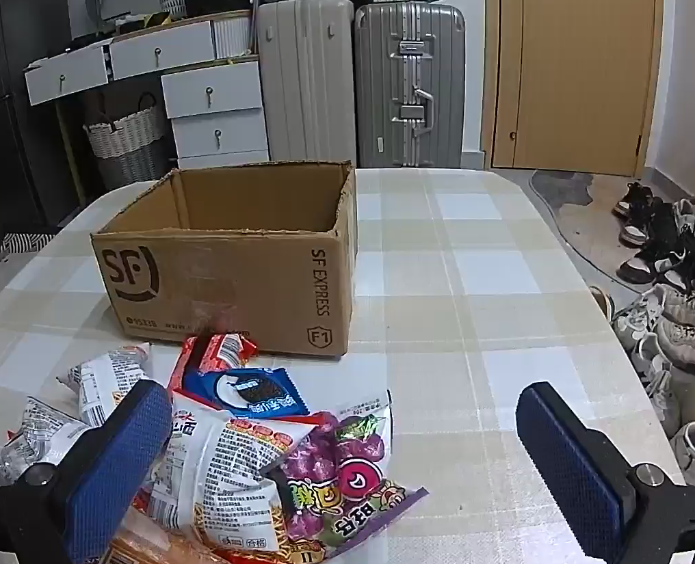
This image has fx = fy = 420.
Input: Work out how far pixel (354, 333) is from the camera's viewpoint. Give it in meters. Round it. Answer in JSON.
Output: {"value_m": 0.4}
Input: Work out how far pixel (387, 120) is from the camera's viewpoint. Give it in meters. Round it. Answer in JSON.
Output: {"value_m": 1.6}
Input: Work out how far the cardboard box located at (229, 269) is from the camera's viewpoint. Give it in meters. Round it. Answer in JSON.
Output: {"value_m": 0.3}
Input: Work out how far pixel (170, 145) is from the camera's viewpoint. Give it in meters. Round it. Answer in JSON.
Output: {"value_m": 1.7}
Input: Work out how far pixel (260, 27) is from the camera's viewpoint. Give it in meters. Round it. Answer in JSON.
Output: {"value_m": 1.3}
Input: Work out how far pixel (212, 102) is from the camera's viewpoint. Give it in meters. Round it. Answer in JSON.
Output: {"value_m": 1.5}
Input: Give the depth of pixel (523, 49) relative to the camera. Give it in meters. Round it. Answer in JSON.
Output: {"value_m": 1.9}
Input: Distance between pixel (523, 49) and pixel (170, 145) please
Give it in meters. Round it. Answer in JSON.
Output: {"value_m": 1.9}
